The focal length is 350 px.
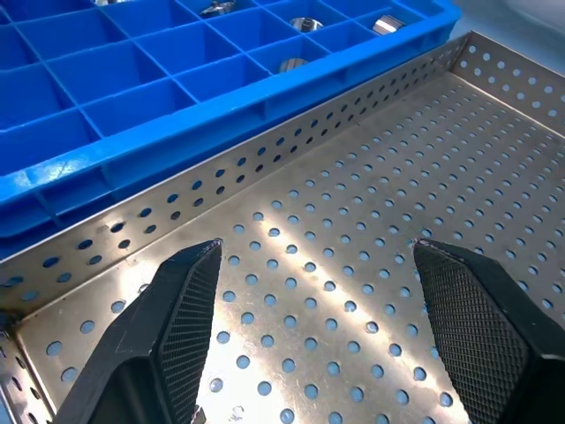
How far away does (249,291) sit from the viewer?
19.1 cm

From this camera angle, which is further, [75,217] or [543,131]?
[543,131]

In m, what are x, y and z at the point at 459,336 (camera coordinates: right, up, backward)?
(0.041, -0.028, -0.078)

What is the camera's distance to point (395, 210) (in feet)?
0.790

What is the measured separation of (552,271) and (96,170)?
10.96 inches

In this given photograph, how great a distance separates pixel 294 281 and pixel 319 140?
11.4 centimetres

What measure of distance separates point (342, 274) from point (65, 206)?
0.149 m

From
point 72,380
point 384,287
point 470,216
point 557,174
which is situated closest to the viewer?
point 72,380

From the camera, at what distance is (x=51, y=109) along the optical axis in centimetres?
23.2

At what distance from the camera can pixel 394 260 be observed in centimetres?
21.6

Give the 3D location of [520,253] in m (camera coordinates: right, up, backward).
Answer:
(0.164, -0.028, -0.233)

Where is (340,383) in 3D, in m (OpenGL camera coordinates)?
(0.031, -0.084, -0.168)

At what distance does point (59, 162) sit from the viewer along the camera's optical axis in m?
0.147

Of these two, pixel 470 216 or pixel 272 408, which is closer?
pixel 272 408

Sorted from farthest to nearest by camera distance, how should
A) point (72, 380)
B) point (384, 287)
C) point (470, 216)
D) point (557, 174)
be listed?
point (557, 174), point (470, 216), point (384, 287), point (72, 380)

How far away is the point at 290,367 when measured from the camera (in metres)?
0.171

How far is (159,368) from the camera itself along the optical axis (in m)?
0.061

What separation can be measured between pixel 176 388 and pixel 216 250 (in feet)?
0.133

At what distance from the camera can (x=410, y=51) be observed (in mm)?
291

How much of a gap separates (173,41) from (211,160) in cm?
13.6

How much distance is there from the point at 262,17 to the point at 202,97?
0.110m

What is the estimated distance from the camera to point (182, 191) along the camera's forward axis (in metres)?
0.188

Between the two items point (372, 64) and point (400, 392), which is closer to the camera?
point (400, 392)
